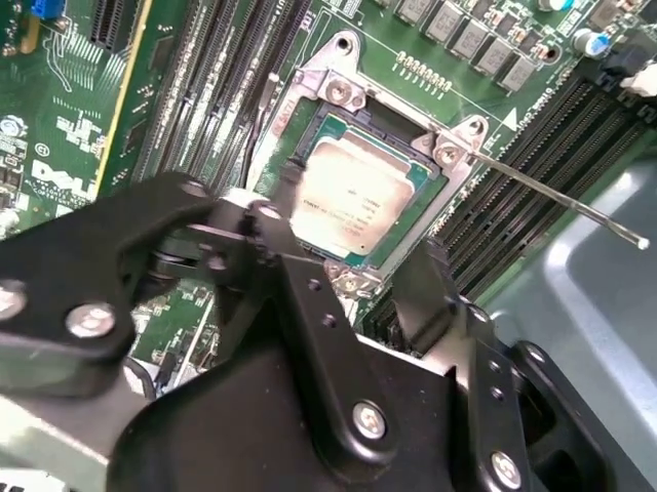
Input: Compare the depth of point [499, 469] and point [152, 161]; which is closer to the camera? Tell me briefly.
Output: Closer: point [499, 469]
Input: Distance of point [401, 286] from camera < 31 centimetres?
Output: Yes
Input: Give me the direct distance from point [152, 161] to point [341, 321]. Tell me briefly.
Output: About 11.0 centimetres apart.
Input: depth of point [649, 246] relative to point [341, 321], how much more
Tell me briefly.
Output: It's 6.3 centimetres farther away.
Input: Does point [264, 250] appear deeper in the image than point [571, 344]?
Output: No
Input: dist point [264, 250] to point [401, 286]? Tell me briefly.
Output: Straight line: 6.6 centimetres.
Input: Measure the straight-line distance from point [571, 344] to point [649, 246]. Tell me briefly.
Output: Around 4.4 centimetres.
